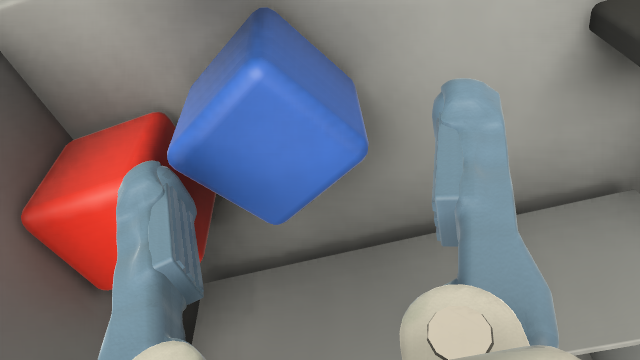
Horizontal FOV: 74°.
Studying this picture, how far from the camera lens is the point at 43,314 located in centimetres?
15.4

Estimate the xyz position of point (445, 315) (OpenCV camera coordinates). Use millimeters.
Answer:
(19, 21, 65)

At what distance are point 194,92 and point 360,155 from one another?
0.220ft

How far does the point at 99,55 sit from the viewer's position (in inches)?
6.57

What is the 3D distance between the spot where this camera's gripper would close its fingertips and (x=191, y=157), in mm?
40

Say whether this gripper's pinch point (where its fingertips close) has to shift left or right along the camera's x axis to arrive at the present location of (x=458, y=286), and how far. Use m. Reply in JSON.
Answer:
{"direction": "right", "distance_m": 0.027}

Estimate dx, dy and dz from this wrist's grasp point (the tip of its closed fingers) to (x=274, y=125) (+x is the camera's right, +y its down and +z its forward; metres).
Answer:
(-0.010, -0.009, 0.008)

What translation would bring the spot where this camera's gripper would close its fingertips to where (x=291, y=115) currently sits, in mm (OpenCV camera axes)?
(-4, -11, 6)

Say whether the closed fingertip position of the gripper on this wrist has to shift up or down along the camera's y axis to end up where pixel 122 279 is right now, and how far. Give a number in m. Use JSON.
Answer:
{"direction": "down", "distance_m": 0.030}

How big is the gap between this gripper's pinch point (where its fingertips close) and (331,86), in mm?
37

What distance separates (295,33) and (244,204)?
6.5 centimetres

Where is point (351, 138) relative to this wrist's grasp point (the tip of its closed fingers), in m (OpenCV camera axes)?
(0.015, -0.005, 0.015)

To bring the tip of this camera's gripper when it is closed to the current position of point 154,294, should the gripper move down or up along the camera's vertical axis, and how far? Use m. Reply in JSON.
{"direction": "down", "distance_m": 0.032}

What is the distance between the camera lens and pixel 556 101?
19.2 centimetres

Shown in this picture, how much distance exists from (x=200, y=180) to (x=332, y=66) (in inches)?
2.61

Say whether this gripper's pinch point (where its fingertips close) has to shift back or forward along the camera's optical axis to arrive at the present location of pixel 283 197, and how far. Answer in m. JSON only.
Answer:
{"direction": "forward", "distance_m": 0.028}

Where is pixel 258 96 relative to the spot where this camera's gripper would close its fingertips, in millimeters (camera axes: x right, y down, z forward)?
(-14, -16, 1)

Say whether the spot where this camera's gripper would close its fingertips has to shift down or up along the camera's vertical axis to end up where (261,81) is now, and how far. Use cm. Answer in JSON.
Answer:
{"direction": "up", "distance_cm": 2.0}

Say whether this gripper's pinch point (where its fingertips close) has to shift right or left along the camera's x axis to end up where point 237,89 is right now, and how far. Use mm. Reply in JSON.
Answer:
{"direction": "left", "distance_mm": 20}

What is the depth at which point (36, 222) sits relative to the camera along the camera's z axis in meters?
0.154
